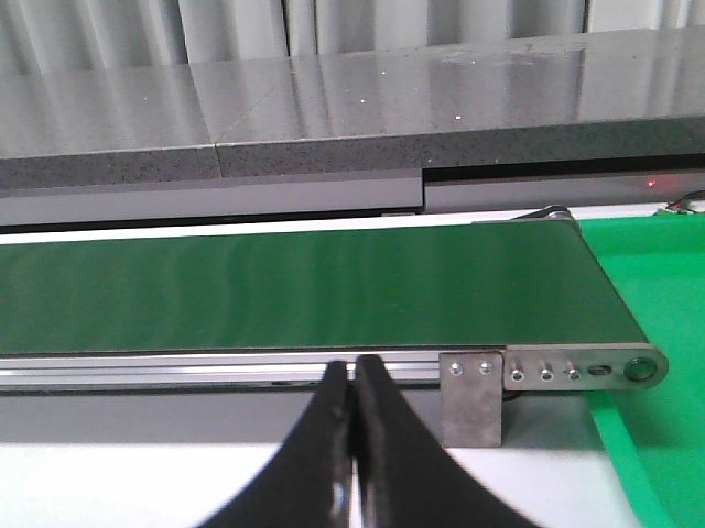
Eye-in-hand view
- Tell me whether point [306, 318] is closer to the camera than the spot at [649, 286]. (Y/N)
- Y.
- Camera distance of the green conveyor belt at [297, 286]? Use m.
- The distance from the camera to the green conveyor belt at [297, 286] is 0.358 m.
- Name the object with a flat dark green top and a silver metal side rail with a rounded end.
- A conveyor belt
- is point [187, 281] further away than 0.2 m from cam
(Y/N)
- Y.
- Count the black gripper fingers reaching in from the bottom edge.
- Two
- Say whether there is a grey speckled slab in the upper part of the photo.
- Yes, there is.
